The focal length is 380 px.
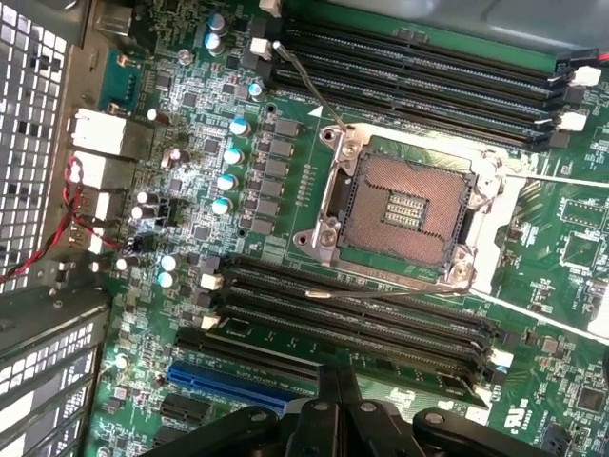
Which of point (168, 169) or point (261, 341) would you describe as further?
point (168, 169)

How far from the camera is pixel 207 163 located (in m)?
0.20

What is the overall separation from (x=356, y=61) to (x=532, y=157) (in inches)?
3.97

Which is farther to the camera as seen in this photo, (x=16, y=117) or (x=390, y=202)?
(x=390, y=202)

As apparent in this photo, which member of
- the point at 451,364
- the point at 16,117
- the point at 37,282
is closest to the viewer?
the point at 16,117

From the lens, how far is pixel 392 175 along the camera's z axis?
19.1 centimetres

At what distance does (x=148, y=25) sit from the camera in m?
0.19

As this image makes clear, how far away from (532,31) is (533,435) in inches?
8.08

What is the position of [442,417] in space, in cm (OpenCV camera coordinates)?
(3.7, 5.0, 10.0)

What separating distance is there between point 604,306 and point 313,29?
17.9 centimetres

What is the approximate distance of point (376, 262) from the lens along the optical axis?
19.7 cm

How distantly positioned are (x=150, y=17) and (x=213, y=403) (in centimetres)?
21.1

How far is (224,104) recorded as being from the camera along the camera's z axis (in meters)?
0.20

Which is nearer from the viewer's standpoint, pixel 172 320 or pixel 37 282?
pixel 37 282

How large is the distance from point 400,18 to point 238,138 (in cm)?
10.1

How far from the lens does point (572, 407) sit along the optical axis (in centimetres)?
19.8

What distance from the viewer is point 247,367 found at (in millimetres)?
209

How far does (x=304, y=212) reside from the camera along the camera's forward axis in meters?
0.20

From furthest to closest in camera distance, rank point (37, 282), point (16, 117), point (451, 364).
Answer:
point (451, 364), point (37, 282), point (16, 117)

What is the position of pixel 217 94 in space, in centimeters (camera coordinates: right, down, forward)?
(-4.5, -7.2, 19.5)

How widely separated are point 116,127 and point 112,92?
0.03 m

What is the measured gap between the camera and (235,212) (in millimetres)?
200

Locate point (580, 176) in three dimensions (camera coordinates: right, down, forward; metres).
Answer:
(0.139, -0.028, 0.186)
